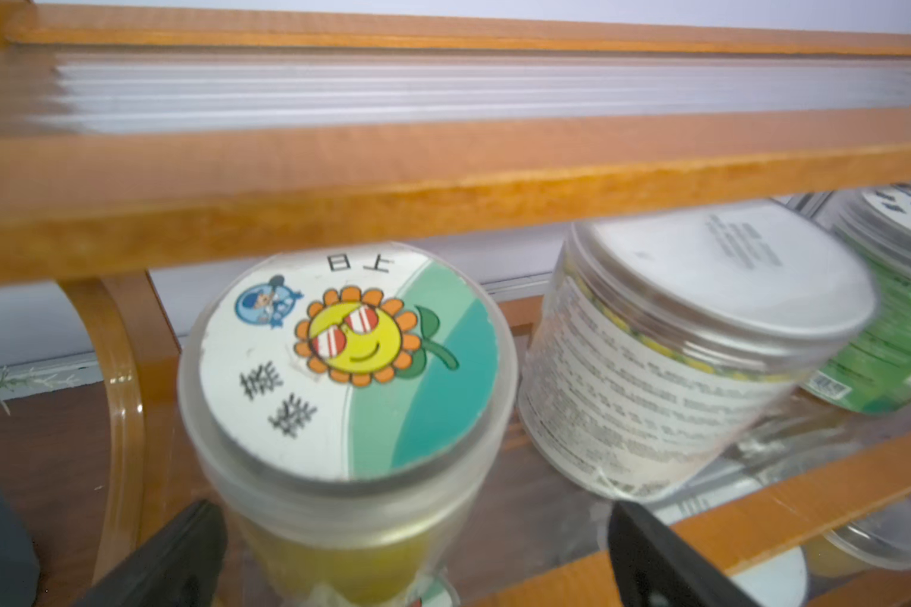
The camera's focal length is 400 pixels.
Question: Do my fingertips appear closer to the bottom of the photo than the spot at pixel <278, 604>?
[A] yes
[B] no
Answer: [B]

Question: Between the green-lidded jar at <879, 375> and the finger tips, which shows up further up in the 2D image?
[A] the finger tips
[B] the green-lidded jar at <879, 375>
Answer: [B]

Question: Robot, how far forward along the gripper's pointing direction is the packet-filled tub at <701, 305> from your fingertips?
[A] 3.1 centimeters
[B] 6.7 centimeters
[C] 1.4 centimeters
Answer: [A]

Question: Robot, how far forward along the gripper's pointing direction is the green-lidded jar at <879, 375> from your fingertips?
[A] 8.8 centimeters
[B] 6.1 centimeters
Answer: [A]

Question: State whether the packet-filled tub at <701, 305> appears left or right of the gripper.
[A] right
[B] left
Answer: [A]

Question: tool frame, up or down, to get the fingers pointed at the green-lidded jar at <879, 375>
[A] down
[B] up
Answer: [A]

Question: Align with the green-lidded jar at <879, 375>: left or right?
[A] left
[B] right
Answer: [B]

